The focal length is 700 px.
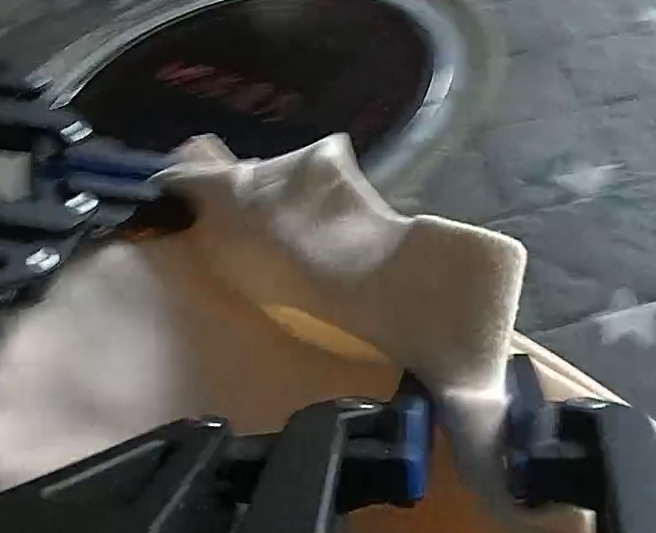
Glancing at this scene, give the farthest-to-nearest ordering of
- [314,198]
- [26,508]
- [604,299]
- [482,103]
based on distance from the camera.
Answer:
[482,103]
[604,299]
[314,198]
[26,508]

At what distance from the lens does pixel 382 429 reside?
10.2cm

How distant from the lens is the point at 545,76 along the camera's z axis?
0.311m

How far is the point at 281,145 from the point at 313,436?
242 millimetres

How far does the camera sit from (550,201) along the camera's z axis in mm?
253

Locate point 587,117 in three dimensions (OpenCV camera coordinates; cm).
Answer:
(11.2, -6.5, 28.3)

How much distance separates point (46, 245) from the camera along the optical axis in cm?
22.4

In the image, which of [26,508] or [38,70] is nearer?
[26,508]

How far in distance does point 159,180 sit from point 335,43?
6.53 inches

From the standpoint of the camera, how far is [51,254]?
22.1 centimetres

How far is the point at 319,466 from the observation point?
0.083m

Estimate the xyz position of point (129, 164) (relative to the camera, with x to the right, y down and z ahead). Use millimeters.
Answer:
(-78, -38, 260)

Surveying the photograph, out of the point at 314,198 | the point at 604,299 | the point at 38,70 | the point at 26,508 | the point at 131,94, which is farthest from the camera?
the point at 38,70

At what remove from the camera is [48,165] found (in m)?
0.250

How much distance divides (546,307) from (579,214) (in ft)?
0.158

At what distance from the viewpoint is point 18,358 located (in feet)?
0.786

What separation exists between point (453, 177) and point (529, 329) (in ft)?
0.275

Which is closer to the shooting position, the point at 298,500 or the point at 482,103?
the point at 298,500

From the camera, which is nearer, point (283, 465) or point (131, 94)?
point (283, 465)

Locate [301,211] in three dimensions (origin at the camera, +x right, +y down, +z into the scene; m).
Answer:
(-0.007, -0.015, 0.189)

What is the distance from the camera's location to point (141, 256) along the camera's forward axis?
253 millimetres

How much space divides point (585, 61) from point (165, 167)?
20.5 centimetres

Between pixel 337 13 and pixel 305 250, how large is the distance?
10.58 inches
